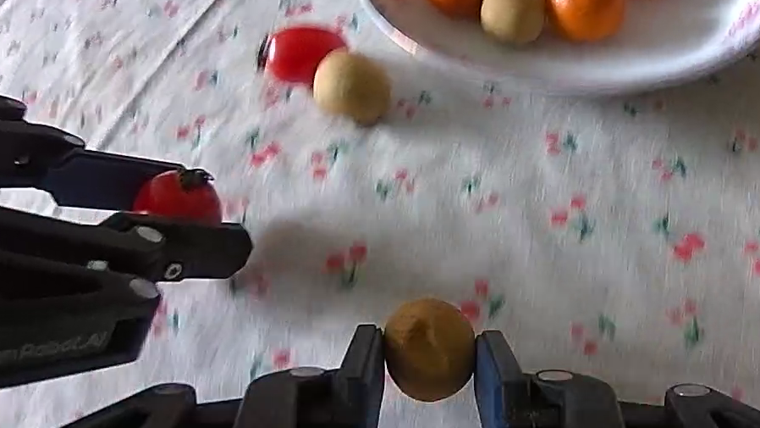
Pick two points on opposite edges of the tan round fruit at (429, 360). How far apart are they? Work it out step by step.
Real size ≈ 2.4 cm
Edges: (429, 297), (429, 402)
Size in pixels = 402 - 297 = 105 px
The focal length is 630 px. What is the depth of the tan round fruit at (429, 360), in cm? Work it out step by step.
Distance = focal length * real size / size in pixels = 630 * 2.4 / 105 = 14.4 cm
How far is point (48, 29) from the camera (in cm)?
31.9
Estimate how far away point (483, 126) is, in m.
0.232
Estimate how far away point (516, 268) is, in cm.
19.7
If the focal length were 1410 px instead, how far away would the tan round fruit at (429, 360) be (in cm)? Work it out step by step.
Distance = focal length * real size / size in pixels = 1410 * 2.4 / 105 = 32.2 cm
